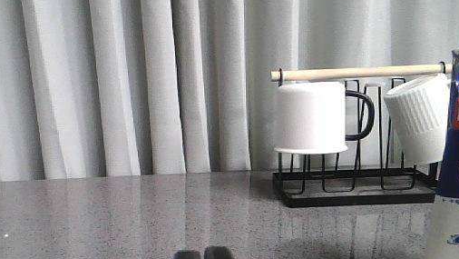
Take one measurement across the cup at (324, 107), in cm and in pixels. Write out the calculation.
Physical size ≈ 8.7 cm
Endpoints: (324, 82), (324, 153)
Apparent size = 153 - 82 = 71 px
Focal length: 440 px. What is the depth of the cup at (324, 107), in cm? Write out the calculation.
Depth = focal length · physical size / apparent size = 440 · 8.7 / 71 = 53.9 cm
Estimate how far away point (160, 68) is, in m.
0.73
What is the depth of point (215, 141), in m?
0.81
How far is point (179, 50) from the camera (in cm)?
73.1
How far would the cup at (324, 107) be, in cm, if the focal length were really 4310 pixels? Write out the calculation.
Depth = focal length · physical size / apparent size = 4310 · 8.7 / 71 = 528.1 cm
